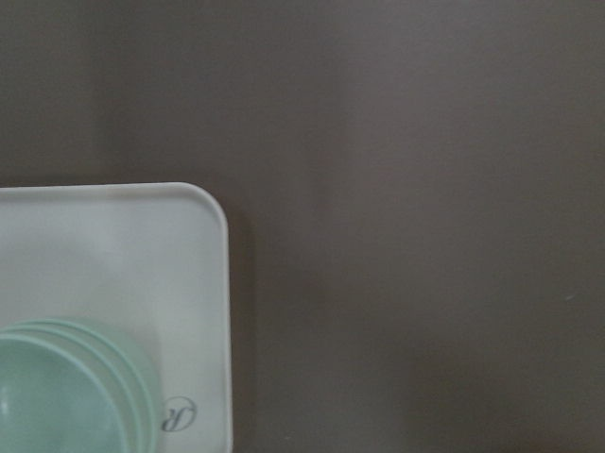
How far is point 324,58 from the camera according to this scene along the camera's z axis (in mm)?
295

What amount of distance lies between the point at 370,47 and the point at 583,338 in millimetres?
246

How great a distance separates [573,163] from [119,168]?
1.019ft

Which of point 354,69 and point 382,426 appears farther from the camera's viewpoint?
point 382,426

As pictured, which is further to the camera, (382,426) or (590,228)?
(382,426)

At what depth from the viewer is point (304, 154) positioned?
30.1 cm

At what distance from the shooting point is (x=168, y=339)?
1.045ft

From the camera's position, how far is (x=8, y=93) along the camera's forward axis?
0.31 meters

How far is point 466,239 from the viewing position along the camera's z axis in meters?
0.30

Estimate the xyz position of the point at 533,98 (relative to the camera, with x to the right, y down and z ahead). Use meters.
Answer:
(0.151, -0.083, 0.287)

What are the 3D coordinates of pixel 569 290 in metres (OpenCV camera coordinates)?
(0.181, 0.044, 0.297)

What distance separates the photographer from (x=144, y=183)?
1.018ft

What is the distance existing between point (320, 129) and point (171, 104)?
106 mm

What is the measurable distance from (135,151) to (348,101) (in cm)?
15.3

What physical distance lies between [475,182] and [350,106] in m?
0.10

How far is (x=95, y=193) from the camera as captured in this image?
0.31 m

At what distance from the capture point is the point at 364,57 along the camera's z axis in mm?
293

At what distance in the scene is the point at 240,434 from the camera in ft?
1.06

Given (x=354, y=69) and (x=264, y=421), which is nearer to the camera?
(x=354, y=69)

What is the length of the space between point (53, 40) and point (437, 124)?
273 millimetres

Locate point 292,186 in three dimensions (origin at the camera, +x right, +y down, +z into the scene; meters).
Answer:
(-0.008, -0.027, 0.304)
